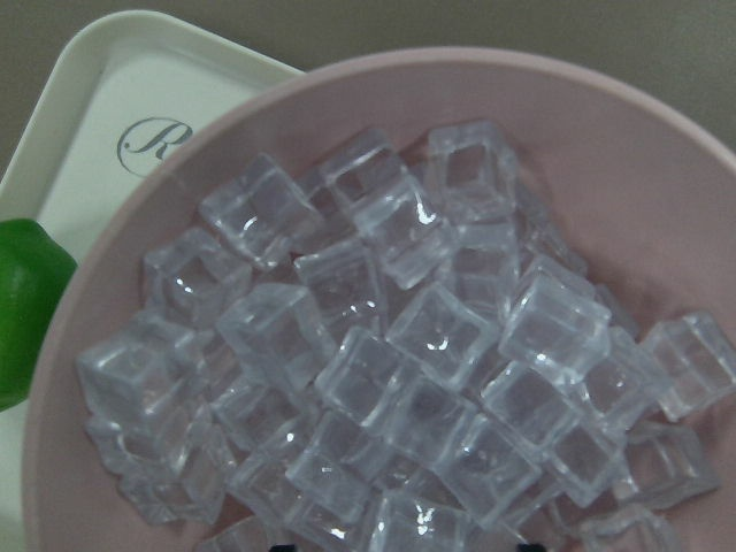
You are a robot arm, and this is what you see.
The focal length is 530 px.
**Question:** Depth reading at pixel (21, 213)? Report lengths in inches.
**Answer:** 8.4

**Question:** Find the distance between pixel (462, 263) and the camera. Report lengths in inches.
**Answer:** 6.2

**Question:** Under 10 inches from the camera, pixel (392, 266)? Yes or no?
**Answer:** Yes

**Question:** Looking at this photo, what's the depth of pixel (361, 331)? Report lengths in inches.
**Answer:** 6.0

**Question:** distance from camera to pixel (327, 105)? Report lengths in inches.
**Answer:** 5.2

